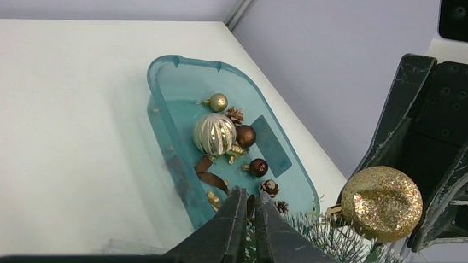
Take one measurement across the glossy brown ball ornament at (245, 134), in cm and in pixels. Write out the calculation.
Actual span ≈ 4.6 cm
Edge pixels: (245, 125), (245, 148)
Span in the image = 148 - 125 = 23 px
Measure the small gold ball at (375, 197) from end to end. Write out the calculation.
Actual span ≈ 3.6 cm
Edge pixels: (350, 178), (413, 228)
Span in the image = sqrt((413 - 350)^2 + (228 - 178)^2) = 80 px
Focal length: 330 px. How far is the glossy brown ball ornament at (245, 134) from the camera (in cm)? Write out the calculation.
Depth = focal length * actual span / span in the image = 330 * 4.6 / 23 = 66.0 cm
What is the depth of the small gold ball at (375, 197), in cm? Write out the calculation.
Depth = focal length * actual span / span in the image = 330 * 3.6 / 80 = 14.8 cm
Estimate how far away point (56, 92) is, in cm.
50.7
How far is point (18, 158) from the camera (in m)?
0.42
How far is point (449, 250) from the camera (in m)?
0.80
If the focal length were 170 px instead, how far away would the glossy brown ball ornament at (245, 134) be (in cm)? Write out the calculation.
Depth = focal length * actual span / span in the image = 170 * 4.6 / 23 = 34.0 cm
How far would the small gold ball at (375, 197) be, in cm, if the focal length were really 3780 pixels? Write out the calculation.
Depth = focal length * actual span / span in the image = 3780 * 3.6 / 80 = 170.1 cm
